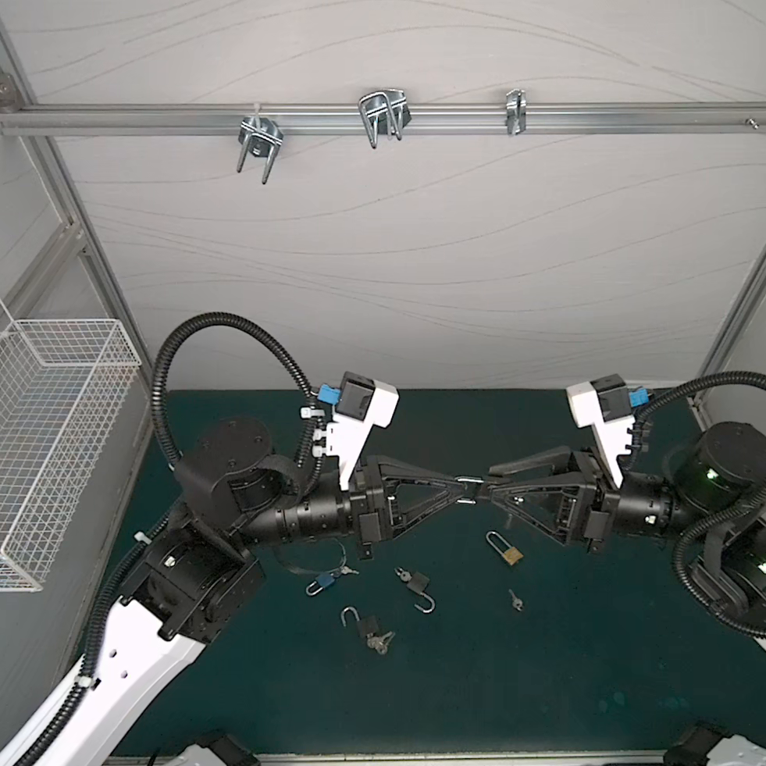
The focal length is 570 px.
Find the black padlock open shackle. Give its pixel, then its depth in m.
(418, 582), 0.948 m
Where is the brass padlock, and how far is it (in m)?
(509, 552), 0.980 m
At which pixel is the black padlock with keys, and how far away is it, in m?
(369, 626), 0.898 m
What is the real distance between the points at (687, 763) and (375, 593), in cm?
48.5
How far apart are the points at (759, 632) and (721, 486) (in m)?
0.117
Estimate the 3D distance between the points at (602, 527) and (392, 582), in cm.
53.0
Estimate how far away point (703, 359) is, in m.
1.229
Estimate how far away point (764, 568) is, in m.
0.469
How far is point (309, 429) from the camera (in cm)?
46.4
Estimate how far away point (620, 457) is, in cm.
51.2
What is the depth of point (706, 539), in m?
0.474
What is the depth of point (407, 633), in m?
0.903
